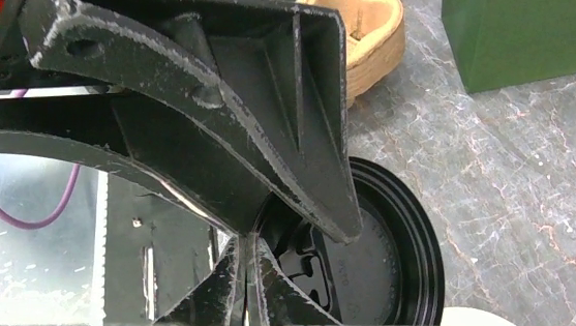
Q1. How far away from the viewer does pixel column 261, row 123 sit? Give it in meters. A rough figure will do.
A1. 0.14 meters

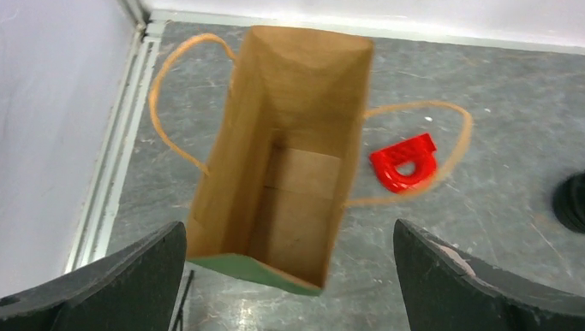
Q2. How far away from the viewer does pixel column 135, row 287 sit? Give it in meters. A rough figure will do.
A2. 0.10 meters

